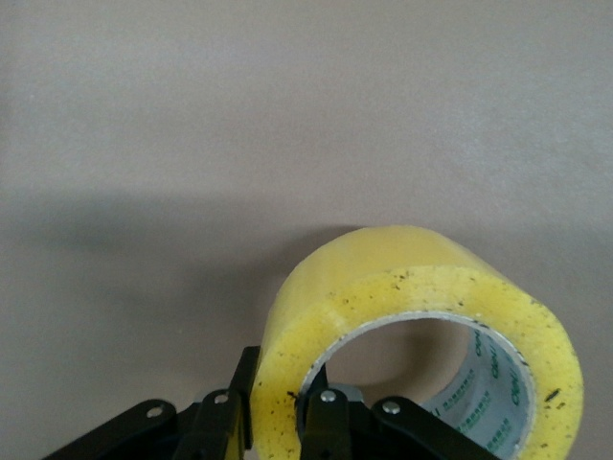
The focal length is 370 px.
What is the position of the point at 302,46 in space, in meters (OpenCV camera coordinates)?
(-0.003, -0.097, 0.194)

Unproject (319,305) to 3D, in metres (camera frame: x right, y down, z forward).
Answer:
(0.003, 0.022, 0.113)

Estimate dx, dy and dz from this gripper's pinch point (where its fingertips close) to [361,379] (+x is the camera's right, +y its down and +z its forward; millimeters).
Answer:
(40, 21, 39)

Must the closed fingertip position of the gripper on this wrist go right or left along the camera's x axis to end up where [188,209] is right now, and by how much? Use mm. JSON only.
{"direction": "left", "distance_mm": 57}

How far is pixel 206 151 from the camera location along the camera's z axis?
0.671ft

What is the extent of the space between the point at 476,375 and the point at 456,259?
0.072 metres

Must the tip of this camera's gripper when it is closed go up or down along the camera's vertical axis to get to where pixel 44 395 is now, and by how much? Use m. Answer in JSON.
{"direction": "down", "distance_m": 0.043}

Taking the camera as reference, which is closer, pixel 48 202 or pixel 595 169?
pixel 595 169

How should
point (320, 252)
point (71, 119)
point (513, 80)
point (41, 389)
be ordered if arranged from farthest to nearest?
point (41, 389), point (71, 119), point (513, 80), point (320, 252)

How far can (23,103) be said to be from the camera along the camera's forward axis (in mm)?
210

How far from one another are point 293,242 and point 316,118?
0.224 ft

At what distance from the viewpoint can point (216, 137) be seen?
203 millimetres

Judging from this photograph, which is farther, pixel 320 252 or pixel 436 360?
pixel 436 360

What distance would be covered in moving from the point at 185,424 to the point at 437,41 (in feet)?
0.661

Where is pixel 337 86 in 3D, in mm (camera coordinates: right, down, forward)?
(15, -76, 195)

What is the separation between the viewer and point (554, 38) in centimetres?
18.3

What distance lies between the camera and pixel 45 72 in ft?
0.680

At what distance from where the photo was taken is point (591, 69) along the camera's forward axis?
183mm

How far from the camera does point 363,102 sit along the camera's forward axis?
0.194 meters

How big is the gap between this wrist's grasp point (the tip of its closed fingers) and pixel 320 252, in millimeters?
54

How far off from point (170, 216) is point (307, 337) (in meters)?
0.130

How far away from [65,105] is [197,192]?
0.297 ft

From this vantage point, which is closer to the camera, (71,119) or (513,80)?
(513,80)

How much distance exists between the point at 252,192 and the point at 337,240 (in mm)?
67

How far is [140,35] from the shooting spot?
20.0 cm

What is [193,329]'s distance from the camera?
217mm

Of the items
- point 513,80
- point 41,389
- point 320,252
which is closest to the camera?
point 320,252
